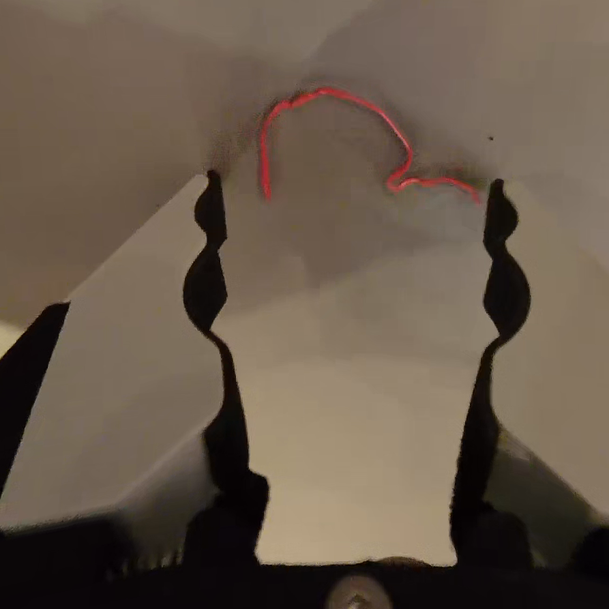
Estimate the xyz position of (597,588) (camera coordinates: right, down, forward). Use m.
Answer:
(0.028, 0.026, 0.053)

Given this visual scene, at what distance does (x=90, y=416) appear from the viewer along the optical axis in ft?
0.253

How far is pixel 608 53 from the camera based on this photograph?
13.0cm

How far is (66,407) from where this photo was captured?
7.9 cm

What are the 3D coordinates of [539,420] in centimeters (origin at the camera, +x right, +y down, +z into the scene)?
(3.1, 1.5, 7.2)

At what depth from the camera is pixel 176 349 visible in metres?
0.086

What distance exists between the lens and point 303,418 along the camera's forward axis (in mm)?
196

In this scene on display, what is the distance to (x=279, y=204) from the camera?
0.157 m

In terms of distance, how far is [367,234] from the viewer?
16.0 centimetres

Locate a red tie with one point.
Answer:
(266, 159)

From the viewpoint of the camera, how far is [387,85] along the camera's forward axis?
138mm
